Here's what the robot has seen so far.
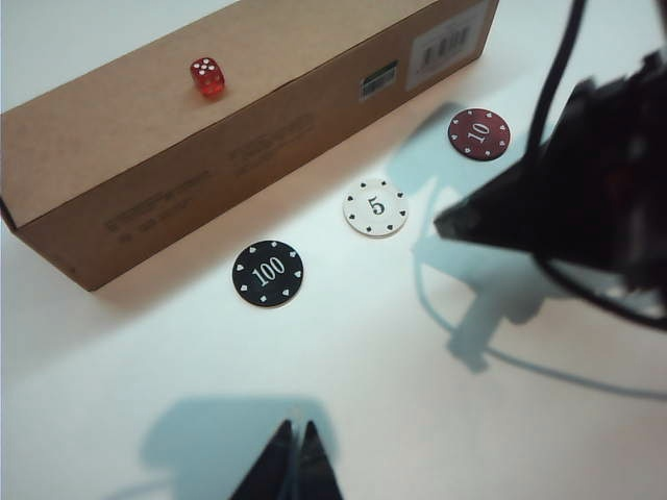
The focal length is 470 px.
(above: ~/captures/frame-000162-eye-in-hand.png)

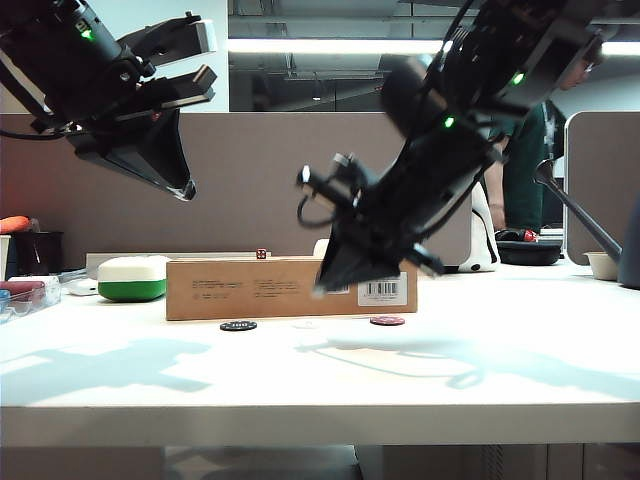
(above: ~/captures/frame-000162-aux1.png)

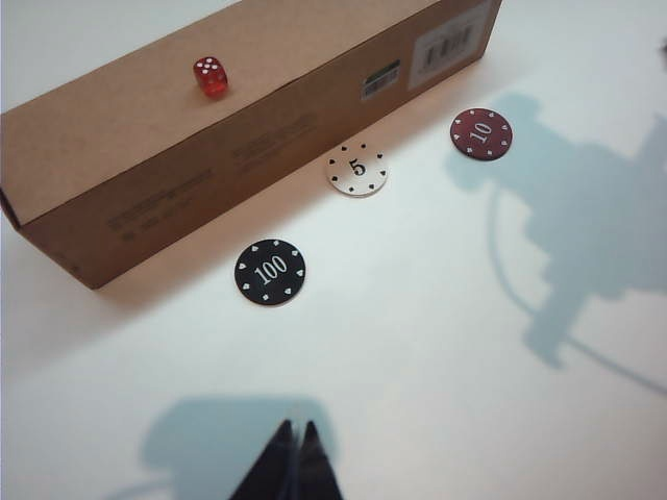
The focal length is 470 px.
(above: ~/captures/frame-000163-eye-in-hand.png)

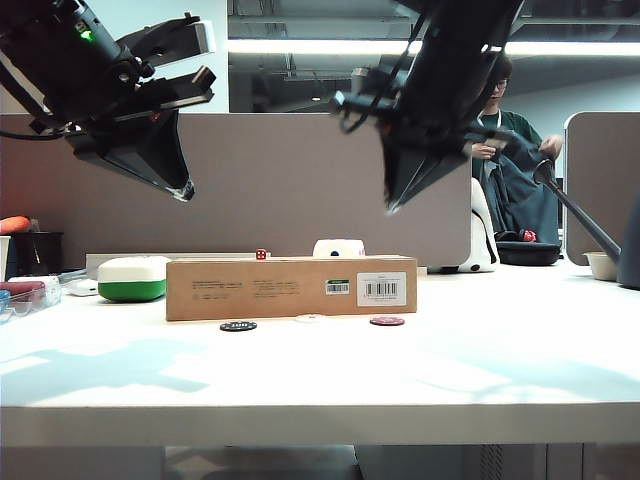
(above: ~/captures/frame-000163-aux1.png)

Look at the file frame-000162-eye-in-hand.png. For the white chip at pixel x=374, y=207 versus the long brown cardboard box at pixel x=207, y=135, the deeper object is the white chip.
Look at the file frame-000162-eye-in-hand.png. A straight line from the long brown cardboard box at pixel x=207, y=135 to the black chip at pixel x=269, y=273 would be 7.8 cm long.
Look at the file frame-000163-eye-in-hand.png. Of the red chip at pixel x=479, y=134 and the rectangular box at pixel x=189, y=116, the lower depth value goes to the rectangular box.
